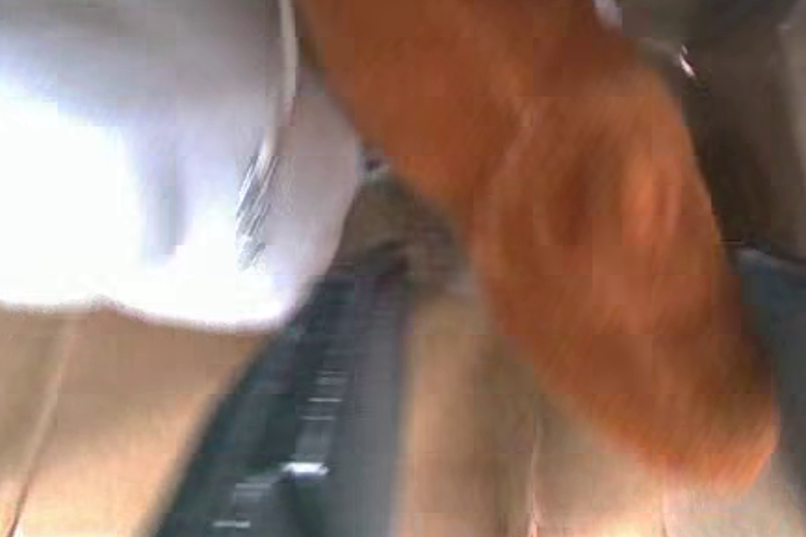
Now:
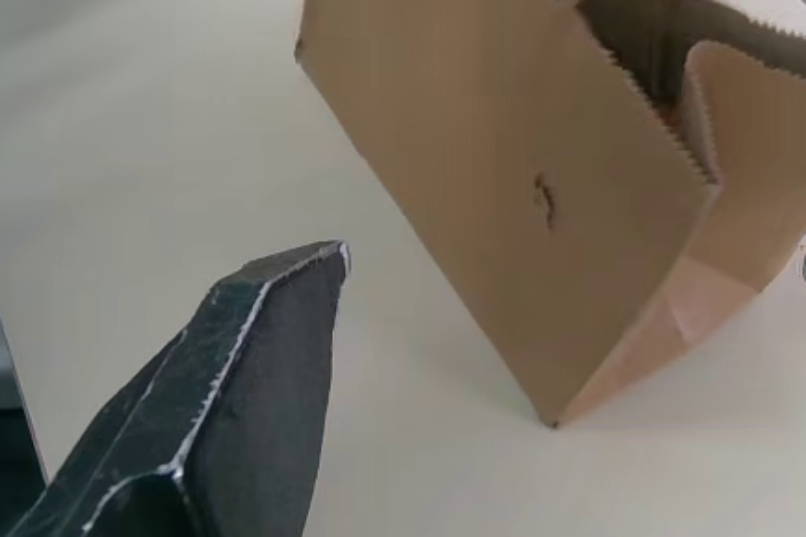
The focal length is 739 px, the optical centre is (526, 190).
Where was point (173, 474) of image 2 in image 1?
on the gripper
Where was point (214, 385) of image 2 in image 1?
on the gripper
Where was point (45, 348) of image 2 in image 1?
out of view
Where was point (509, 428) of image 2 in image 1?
out of view
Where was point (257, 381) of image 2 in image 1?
on the gripper
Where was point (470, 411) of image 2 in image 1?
out of view
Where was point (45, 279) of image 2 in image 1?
out of view
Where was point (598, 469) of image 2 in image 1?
out of view
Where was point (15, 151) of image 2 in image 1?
out of view
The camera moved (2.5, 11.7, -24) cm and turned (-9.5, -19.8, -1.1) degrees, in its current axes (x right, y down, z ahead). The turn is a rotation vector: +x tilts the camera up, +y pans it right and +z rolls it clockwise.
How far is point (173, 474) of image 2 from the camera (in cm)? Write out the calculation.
Same point in image 1: it moves with the camera, so can't triangulate
Depth ≈ 5.6 cm
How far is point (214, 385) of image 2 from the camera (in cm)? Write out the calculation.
Same point in image 1: it moves with the camera, so can't triangulate
Depth ≈ 6.3 cm
